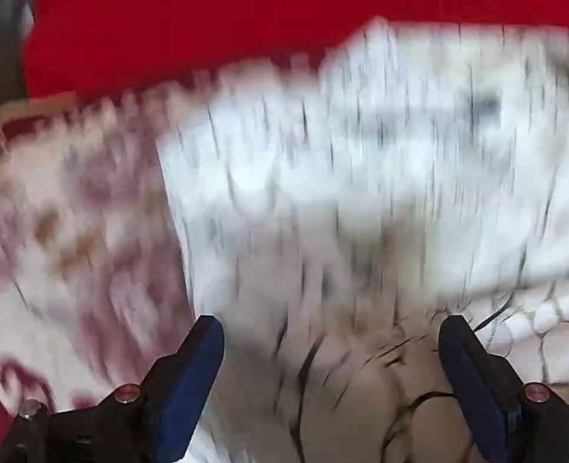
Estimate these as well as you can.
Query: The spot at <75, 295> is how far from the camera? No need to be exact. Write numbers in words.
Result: twenty-six centimetres
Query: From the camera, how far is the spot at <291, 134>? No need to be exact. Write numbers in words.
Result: twenty-two centimetres
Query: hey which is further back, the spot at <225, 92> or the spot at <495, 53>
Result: the spot at <225, 92>
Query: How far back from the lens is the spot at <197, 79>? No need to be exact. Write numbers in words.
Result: thirty-nine centimetres
